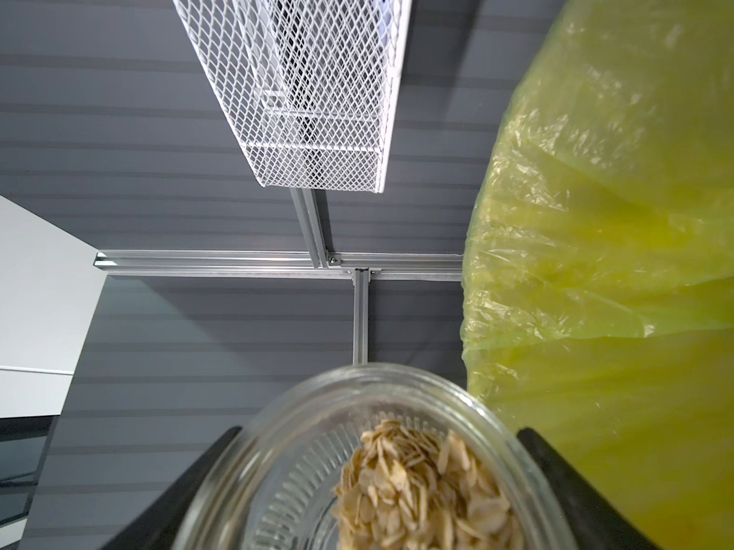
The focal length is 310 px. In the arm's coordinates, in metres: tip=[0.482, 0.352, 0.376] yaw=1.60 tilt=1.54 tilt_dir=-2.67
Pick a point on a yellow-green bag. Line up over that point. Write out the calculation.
Yellow-green bag: pixel (611, 350)
Spot straight below the gripper: (387, 446)
Gap right in the image ~ -0.060 m (measured in the arm's xy plane; from this camera angle, the point appears right of the landing spot)
Gap up in the image ~ 0.063 m
Image right, in the arm's axes = (cos(yaw), sin(yaw)) = (cos(1.60), sin(1.60)) = (-0.029, 1.000)
Image up, in the arm's axes = (-sin(yaw), cos(yaw)) = (-1.000, -0.029)
Move = gap right * image right + gap up * image up = -0.060 * (-0.029, 1.000) + 0.063 * (-1.000, -0.029) = (-0.061, -0.062) m
Target = tip + move = (0.482, 0.352) + (-0.061, -0.062) = (0.421, 0.290) m
Length of the move = sqrt((-0.061)**2 + (-0.062)**2) = 0.087 m
Lined up before moving (within 0.02 m)? 0.087 >= 0.02, so no
